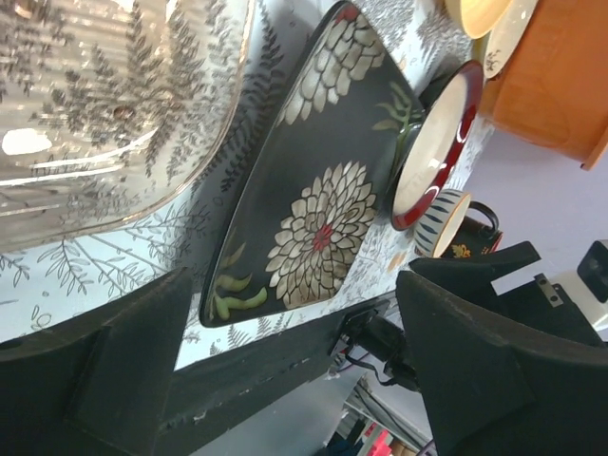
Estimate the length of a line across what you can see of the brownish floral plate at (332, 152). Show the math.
Physical span ~ 19.3 cm
Edges: (257, 316), (382, 45)
Span in the image = sqrt((382 - 257)**2 + (316 - 45)**2) = 298 px
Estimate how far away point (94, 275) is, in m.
0.172
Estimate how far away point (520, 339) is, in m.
0.077
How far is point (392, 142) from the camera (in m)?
0.326
